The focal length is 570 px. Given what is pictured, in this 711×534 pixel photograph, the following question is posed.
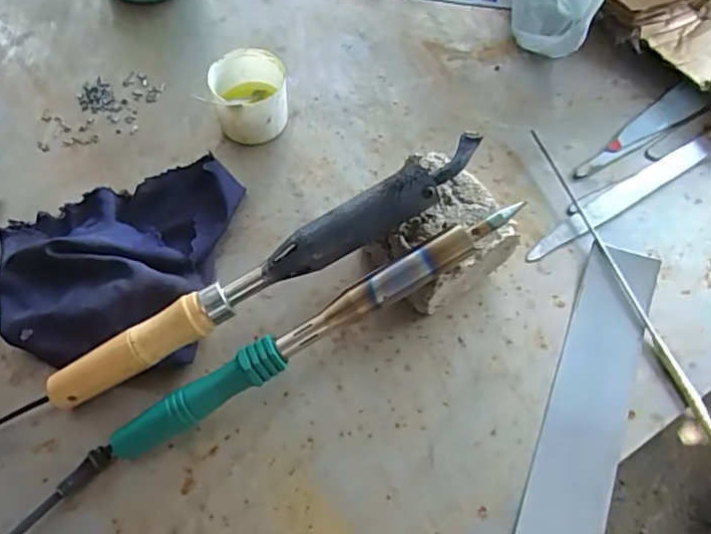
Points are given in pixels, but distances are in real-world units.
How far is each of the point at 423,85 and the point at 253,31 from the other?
0.183 metres

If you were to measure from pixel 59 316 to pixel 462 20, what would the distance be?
0.476 meters

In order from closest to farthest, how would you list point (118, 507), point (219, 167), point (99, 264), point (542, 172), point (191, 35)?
1. point (118, 507)
2. point (99, 264)
3. point (219, 167)
4. point (542, 172)
5. point (191, 35)

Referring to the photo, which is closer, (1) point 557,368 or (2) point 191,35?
(1) point 557,368

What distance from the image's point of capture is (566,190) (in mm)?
499

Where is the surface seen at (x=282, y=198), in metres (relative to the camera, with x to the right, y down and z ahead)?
(-0.063, -0.059, 0.481)

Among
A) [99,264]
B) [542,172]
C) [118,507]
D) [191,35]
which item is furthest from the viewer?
[191,35]

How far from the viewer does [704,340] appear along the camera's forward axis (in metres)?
0.440

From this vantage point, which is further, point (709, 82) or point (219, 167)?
point (709, 82)

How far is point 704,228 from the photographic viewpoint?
48.5 cm

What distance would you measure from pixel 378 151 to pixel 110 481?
0.336m

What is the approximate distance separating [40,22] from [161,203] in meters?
0.274

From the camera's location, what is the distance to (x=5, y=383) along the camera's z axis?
40.0 cm

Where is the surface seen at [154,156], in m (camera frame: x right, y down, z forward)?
(-0.178, -0.099, 0.494)

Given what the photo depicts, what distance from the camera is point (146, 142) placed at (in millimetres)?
500

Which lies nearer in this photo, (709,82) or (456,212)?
(456,212)

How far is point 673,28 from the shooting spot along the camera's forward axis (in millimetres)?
584

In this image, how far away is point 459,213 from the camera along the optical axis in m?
0.406

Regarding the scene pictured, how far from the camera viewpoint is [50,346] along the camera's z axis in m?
0.396

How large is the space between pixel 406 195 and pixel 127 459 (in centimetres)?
25.8

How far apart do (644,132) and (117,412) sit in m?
0.498

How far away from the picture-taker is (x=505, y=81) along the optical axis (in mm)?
561

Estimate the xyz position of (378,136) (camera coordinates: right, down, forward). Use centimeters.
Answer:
(2.0, -11.9, 51.8)
